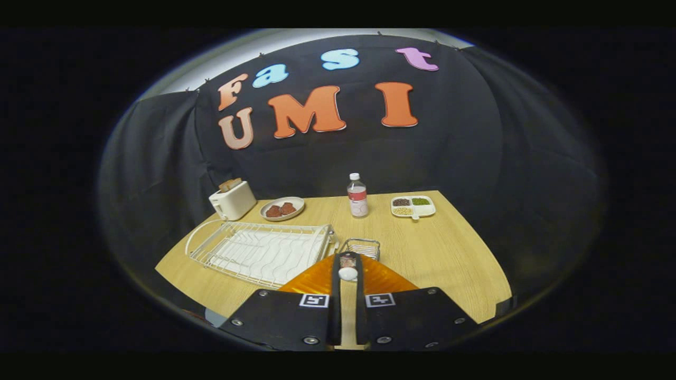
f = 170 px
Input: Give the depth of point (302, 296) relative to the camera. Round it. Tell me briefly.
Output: I'd estimate 3 inches.
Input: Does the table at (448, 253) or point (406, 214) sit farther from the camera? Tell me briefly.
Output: Point (406, 214), it's more distant.
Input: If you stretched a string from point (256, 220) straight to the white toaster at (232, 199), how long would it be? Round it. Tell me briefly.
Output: Looks like 6 inches.
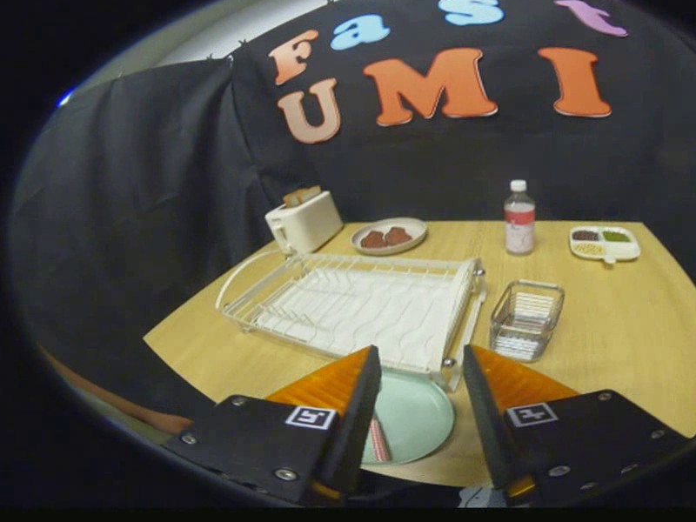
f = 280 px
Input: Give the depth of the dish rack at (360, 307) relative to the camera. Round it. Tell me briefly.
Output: I'd estimate 20 inches.
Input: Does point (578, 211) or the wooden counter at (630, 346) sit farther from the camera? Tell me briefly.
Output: Point (578, 211), it's more distant.
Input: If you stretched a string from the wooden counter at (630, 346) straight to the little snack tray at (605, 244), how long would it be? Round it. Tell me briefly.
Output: Looks like 12 inches.
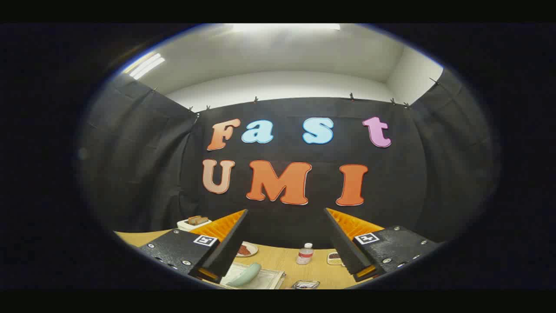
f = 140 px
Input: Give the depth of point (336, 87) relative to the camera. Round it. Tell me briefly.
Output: I'd estimate 44 inches.
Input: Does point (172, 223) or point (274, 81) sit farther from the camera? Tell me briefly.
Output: Point (274, 81), it's more distant.
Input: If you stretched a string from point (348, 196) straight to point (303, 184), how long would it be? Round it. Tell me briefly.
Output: Looks like 9 inches.
